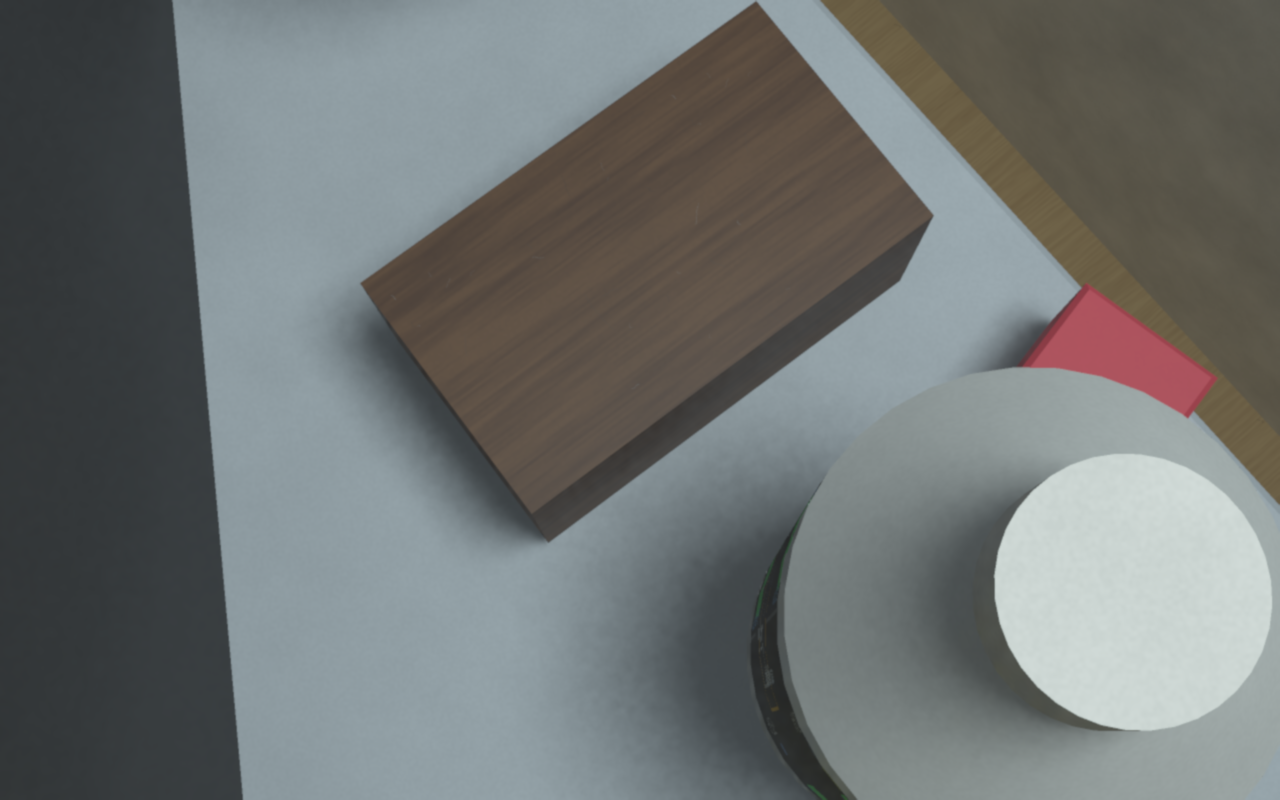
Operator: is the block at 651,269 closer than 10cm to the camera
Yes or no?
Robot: no
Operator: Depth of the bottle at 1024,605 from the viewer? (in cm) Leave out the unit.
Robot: 17.9
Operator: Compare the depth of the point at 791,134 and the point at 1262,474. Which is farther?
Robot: point at 1262,474
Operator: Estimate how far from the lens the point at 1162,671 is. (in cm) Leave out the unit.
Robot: 17.7
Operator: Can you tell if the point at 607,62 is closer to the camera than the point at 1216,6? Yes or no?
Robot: yes
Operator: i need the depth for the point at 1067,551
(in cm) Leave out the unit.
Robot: 18.0
